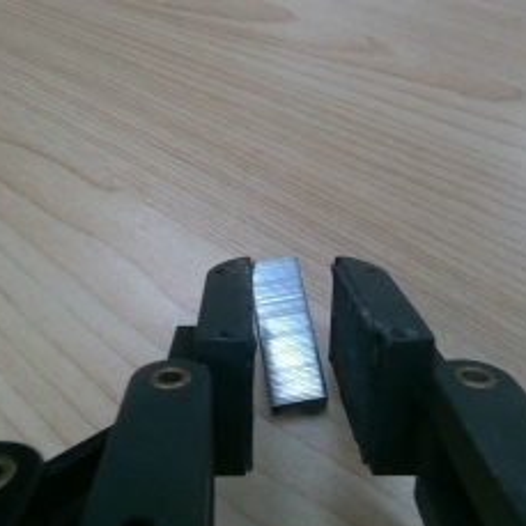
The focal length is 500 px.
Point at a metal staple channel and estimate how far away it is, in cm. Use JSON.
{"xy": [285, 338], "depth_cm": 9.7}
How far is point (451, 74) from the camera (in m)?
0.160
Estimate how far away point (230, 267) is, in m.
0.096
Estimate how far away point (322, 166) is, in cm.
14.7
